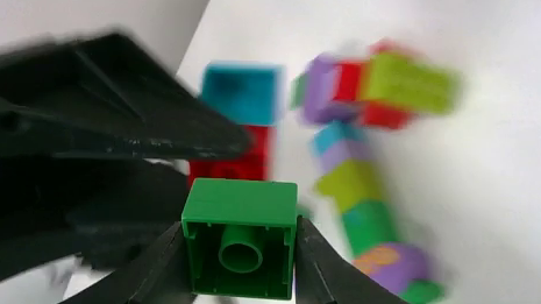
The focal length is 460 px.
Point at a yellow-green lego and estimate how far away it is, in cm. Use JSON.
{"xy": [399, 82], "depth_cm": 30.2}
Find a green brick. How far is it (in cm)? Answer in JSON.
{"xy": [239, 224], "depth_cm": 12.9}
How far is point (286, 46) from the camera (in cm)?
51.3
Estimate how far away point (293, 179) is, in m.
0.475
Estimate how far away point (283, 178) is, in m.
0.489
